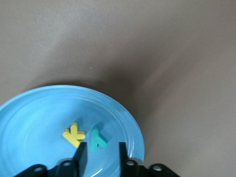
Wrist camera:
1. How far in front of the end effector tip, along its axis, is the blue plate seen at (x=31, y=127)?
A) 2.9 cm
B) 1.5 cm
A
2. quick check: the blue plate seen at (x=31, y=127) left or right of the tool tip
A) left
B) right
A
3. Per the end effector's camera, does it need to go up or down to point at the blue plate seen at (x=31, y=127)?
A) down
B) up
B
